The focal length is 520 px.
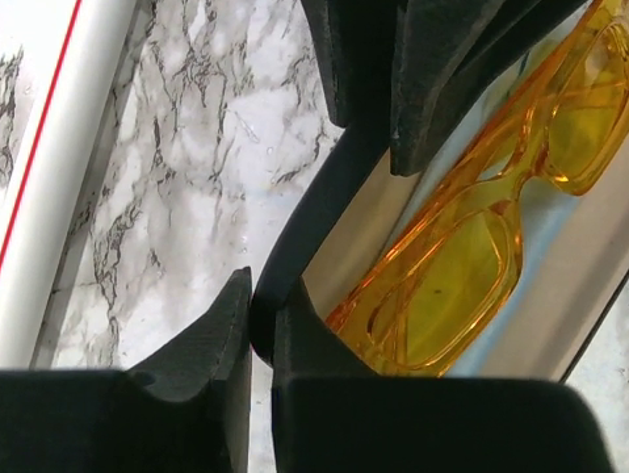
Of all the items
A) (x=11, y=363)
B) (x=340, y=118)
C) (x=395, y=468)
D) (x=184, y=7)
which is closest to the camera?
(x=395, y=468)

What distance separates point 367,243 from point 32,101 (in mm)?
164

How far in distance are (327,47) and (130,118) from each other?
0.133m

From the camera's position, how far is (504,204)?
0.169m

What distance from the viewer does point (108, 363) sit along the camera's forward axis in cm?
20.6

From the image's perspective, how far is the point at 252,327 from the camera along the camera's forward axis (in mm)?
129

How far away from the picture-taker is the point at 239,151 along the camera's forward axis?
0.206 m

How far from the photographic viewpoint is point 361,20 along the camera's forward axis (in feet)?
0.344

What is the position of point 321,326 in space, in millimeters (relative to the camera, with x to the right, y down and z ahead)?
(1, 18, 104)

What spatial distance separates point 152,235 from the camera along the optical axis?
0.208 m

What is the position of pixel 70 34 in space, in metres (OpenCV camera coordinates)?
(-0.092, -0.076, 0.186)

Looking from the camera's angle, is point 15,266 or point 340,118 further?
point 15,266

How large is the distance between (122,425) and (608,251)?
18.3 centimetres

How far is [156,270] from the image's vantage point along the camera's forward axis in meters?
0.207

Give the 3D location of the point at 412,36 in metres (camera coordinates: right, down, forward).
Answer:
(0.017, -0.034, 0.086)

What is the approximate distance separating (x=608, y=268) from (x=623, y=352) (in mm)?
31

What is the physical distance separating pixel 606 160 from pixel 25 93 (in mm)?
233

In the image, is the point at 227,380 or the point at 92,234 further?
the point at 92,234

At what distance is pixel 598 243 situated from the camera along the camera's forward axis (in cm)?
18.2

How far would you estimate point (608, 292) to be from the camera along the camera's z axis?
185mm

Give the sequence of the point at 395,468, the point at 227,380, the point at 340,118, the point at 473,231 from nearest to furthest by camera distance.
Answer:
the point at 395,468, the point at 227,380, the point at 340,118, the point at 473,231

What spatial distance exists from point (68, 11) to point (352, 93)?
132 millimetres

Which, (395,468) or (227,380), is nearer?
(395,468)
